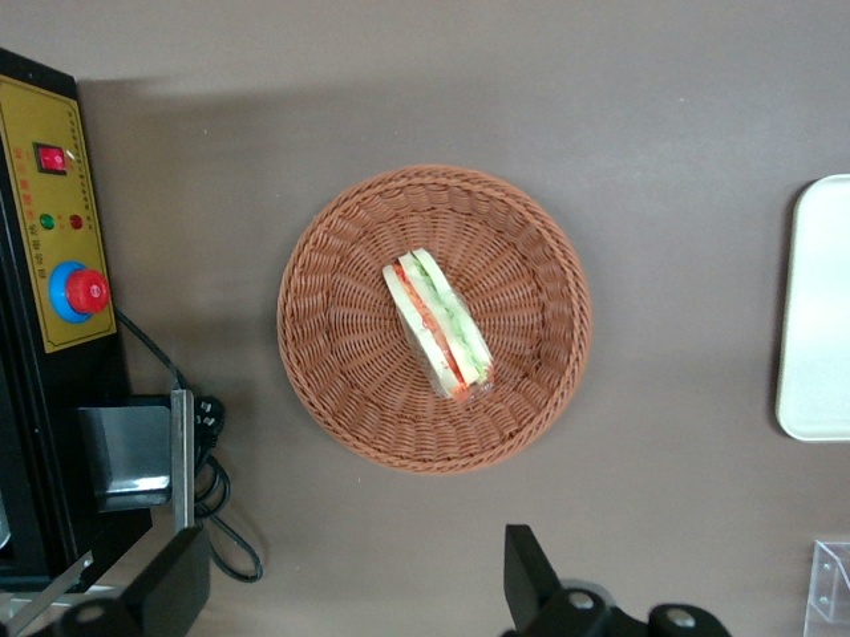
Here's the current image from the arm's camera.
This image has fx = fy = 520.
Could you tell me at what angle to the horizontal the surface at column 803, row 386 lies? ~1°.
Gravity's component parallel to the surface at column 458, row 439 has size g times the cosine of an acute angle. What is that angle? ~39°.
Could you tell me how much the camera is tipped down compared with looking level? ~80°.
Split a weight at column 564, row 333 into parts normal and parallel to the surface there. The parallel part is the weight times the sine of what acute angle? ~65°.
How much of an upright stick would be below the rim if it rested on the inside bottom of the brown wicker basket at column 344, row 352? ~41 mm.
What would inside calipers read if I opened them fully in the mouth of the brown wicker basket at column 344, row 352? ~275 mm.
